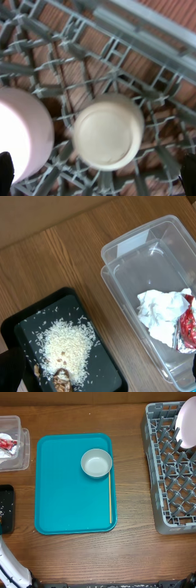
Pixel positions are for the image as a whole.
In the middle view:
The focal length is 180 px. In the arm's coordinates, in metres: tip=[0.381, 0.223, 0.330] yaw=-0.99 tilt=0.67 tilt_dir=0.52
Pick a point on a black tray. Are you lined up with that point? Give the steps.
Black tray: pixel (100, 359)
Going straight down, the gripper lands at: (102, 338)
Error right in the picture ≈ -0.002 m
Error up in the picture ≈ -0.048 m
Picture right, in the arm's axes = (cos(yaw), sin(yaw)) = (cos(-0.99), sin(-0.99)) = (0.549, -0.836)
Picture up, in the arm's axes = (-sin(yaw), cos(yaw)) = (0.836, 0.549)
Move = error right * picture right + error up * picture up = -0.002 * (0.549, -0.836) + (-0.048) * (0.836, 0.549) = (-0.041, -0.025) m
New position = tip + move = (0.381, 0.223) + (-0.041, -0.025) = (0.340, 0.198) m
Length of the move = sqrt((-0.041)^2 + (-0.025)^2) = 0.048 m
Lined up (within 0.02 m)? 0.048 >= 0.02, so no
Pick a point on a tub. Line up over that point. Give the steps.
Tub: pixel (153, 272)
Going straight down, the gripper lands at: (102, 338)
Error right in the picture ≈ 0.131 m
Error up in the picture ≈ 0.168 m
Picture right, in the arm's axes = (cos(yaw), sin(yaw)) = (cos(-0.99), sin(-0.99)) = (0.549, -0.836)
Picture up, in the arm's axes = (-sin(yaw), cos(yaw)) = (0.836, 0.549)
Move = error right * picture right + error up * picture up = 0.131 * (0.549, -0.836) + 0.168 * (0.836, 0.549) = (0.212, -0.017) m
New position = tip + move = (0.381, 0.223) + (0.212, -0.017) = (0.593, 0.206) m
Length of the move = sqrt(0.212^2 + (-0.017)^2) = 0.213 m
Lined up before moving (within 0.02 m)? 0.213 >= 0.02, so no
